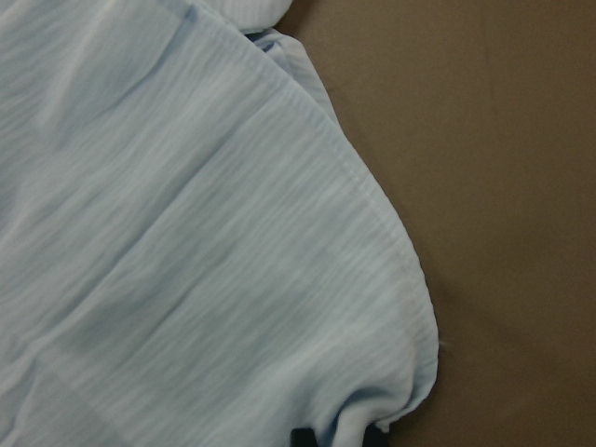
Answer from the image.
Question: How much greater is the camera distance to the surface at column 271, row 25 than to the surface at column 569, row 113 (centimeters)?
Answer: 3.0 cm.

Question: How much greater is the camera distance to the surface at column 223, row 118 than to the surface at column 478, row 415 (centimeters)?
Answer: 3.8 cm.

Question: How much greater is the camera distance to the surface at column 156, row 374 than to the surface at column 576, row 293 (centimeters)?
Answer: 2.3 cm.

